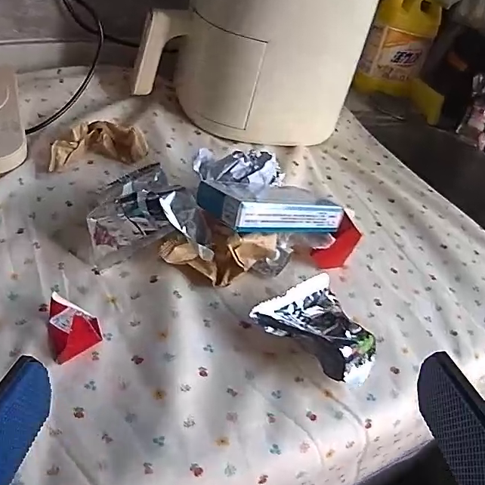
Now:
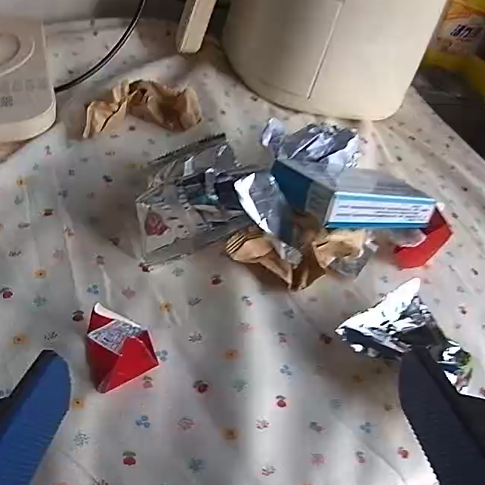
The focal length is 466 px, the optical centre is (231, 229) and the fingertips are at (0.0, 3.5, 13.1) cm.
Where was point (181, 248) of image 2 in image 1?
[123, 253]
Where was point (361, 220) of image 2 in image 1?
[269, 226]
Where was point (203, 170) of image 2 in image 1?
[137, 190]
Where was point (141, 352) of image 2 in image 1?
[88, 329]
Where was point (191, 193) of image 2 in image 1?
[127, 208]
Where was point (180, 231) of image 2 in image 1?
[121, 240]
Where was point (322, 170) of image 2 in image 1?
[244, 188]
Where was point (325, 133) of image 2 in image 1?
[248, 157]
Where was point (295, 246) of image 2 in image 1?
[210, 247]
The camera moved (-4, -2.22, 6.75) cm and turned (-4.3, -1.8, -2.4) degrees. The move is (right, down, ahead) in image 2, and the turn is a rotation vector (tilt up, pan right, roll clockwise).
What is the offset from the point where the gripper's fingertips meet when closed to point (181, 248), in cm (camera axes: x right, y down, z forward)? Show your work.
Match in image 1: (123, 253)
Lens distortion: small
Corrected for the turn = (123, 253) rotated by (4.3, 1.8, 2.4) degrees = (138, 214)
Shift in x = 138 - 181 = -43 px
Pixels from centre = 138 - 231 = -93 px
Depth = (focal length * move right - pixels from centre * move ahead) / shift = (466 * (-4) - (-93) * 6.75) / (-43) = (-1864 - (-627.75)) / (-43) = -1236.25 / (-43) = 28.8 cm
Right of the camera = (x - centre x) * depth / focal length = (181 - 231) * 28.8 / 466 = -3.1 cm
Down from the camera = (y - centre y) * depth / focal length = (248 - 229) * 28.8 / 466 = 1.2 cm
Offset = (right, down, depth) - fingertips = (-3.1, 1.2, 28.8) - (0.0, 3.5, 13.1) = (-3.1, -2.3, 15.7) cm
Between the fingers? no
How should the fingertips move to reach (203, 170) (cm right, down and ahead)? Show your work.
Match in image 1: (137, 190)
Lens distortion: small
Corrected for the turn = (137, 190) rotated by (4.3, 1.8, 2.4) degrees = (154, 151)
Shift in x = 154 - 203 = -49 px
Pixels from centre = 154 - 231 = -77 px
Depth = (focal length * move right - pixels from centre * move ahead) / shift = (466 * (-4) - (-77) * 6.75) / (-49) = (-1864 - (-519.75)) / (-49) = -1344.25 / (-49) = 27.4 cm
Right of the camera = (x - centre x) * depth / focal length = (203 - 231) * 27.4 / 466 = -1.6 cm
Down from the camera = (y - centre y) * depth / focal length = (170 - 229) * 27.4 / 466 = -3.5 cm
Offset = (right, down, depth) - fingertips = (-1.6, -3.5, 27.4) - (0.0, 3.5, 13.1) = (-1.6, -7.0, 14.3) cm
Between the fingers? no
